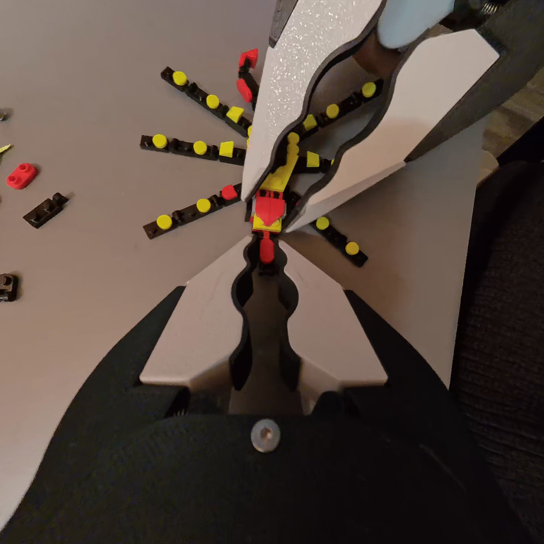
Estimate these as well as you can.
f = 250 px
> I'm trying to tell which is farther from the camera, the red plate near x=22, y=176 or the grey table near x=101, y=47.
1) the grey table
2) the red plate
1) the grey table
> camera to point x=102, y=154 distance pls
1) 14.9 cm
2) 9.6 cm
1) 14.9 cm
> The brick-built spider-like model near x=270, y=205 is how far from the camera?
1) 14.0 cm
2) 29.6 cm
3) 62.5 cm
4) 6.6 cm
1) 14.0 cm
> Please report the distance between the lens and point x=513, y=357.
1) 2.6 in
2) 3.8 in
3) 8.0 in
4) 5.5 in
4) 5.5 in
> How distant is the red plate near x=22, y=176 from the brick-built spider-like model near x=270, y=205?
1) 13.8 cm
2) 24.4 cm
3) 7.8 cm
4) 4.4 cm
1) 13.8 cm
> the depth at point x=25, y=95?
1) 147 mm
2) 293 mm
1) 147 mm
